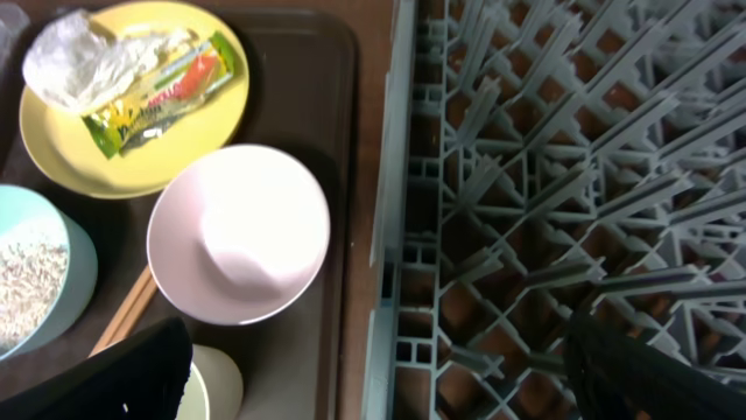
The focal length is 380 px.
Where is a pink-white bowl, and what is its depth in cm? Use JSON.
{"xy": [239, 233], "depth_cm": 28.8}
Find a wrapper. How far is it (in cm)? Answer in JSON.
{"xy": [163, 95], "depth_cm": 31.3}
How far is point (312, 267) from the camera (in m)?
0.247
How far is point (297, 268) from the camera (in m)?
0.277
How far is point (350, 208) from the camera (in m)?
0.300
